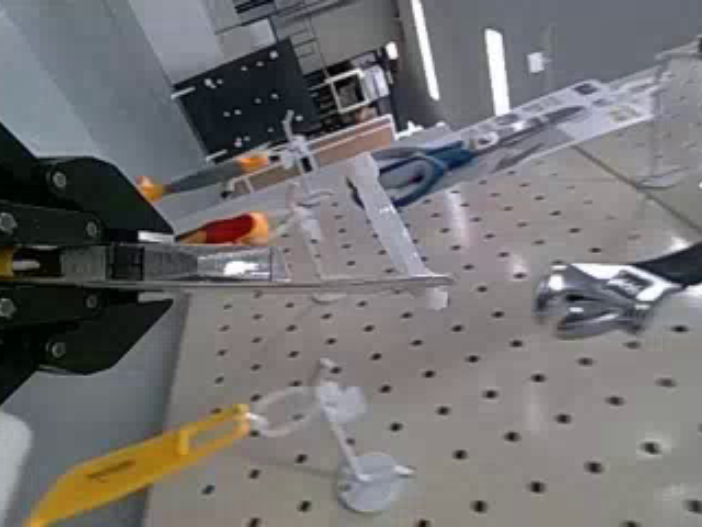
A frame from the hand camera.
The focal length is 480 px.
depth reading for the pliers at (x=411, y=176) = 33.2 centimeters
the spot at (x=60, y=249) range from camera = 11.2 centimeters
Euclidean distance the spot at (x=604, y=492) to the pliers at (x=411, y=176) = 21.8 centimeters
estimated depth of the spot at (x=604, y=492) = 21.2 centimeters
